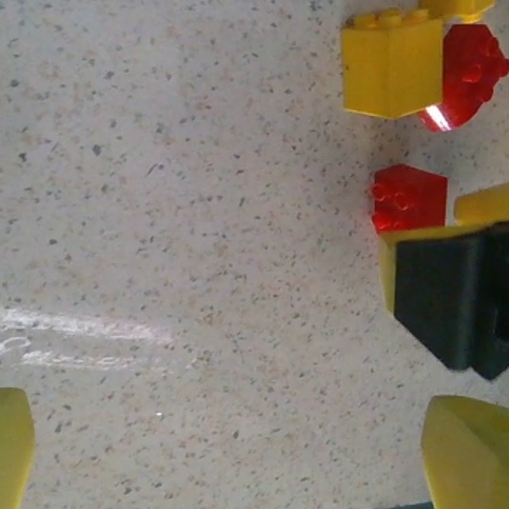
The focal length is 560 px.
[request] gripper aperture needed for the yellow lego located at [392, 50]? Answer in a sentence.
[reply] I'd say 0.042 metres.
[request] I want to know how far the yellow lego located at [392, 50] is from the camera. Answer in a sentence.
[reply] The depth is 0.234 metres.
